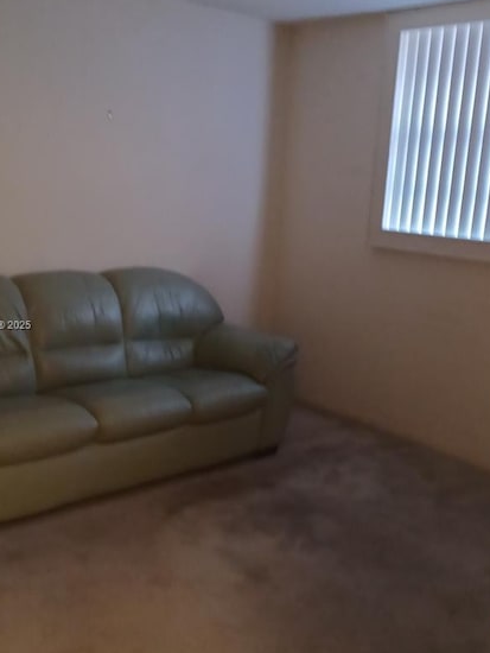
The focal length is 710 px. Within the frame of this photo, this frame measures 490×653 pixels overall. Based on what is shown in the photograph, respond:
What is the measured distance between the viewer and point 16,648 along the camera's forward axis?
2312 millimetres

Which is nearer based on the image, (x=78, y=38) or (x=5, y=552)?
(x=5, y=552)

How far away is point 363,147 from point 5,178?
221 cm

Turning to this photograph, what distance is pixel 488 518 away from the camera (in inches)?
135

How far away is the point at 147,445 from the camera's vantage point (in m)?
3.45

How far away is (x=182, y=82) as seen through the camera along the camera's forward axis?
4416 millimetres

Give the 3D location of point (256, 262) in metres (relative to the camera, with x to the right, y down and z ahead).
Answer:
(0.09, -0.46, 5.12)

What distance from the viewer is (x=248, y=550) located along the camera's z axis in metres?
3.01

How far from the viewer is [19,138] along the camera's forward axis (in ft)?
12.5

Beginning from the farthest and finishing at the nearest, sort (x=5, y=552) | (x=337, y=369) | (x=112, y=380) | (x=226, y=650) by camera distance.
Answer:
1. (x=337, y=369)
2. (x=112, y=380)
3. (x=5, y=552)
4. (x=226, y=650)

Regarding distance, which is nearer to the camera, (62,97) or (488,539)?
(488,539)

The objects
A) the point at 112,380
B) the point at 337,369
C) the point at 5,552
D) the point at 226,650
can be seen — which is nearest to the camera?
the point at 226,650

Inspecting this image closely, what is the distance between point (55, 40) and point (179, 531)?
266 cm

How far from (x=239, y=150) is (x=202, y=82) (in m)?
0.52

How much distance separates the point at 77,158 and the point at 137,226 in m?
0.56

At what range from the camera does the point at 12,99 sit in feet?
12.3

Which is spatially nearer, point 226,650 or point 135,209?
point 226,650

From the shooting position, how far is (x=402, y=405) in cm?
449

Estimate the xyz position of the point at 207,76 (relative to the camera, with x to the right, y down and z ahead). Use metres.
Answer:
(-0.24, -1.60, 4.53)

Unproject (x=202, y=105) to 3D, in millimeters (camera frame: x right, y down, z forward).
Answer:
(-274, -1423, 4547)

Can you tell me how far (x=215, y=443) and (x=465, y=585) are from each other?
56.6 inches

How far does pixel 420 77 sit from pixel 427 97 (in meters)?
0.14

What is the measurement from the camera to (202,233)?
4.74 m
